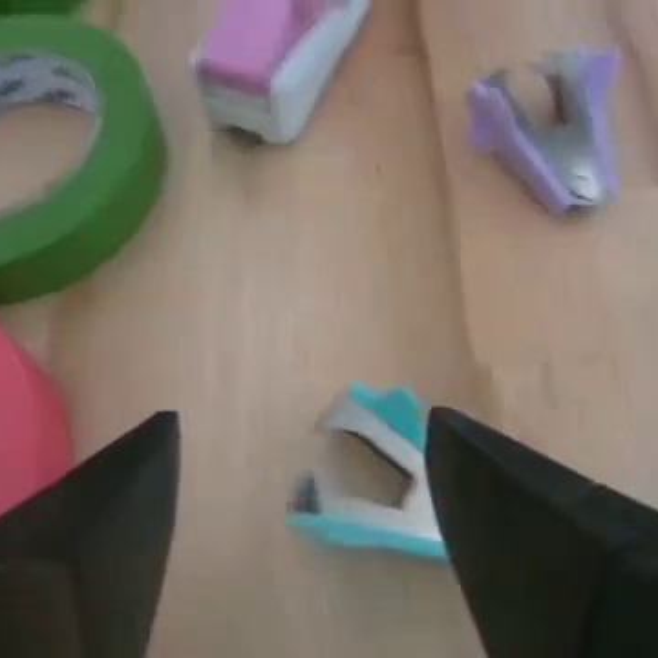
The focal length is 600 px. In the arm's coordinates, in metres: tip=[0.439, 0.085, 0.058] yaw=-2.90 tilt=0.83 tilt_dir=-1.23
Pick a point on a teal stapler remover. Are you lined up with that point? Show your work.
Teal stapler remover: at (390, 525)
Going straight down, the gripper lands at: (313, 493)
Offset right in the picture ≈ 0.018 m
Offset up in the picture ≈ -0.009 m
Picture right, in the arm's axes = (cos(yaw), sin(yaw)) = (cos(-2.90), sin(-2.90)) = (-0.971, -0.239)
Picture up, in the arm's axes = (-sin(yaw), cos(yaw)) = (0.239, -0.971)
Move = offset right × picture right + offset up × picture up = 0.018 × (-0.971, -0.239) + (-0.009) × (0.239, -0.971) = (-0.020, 0.004) m
Target = tip + move = (0.439, 0.085) + (-0.020, 0.004) = (0.419, 0.089) m
Distance to move = √((-0.020)² + 0.004²) = 0.02040 m
Lined up (within 0.02 m)? 0.02040 ≥ 0.02, so no
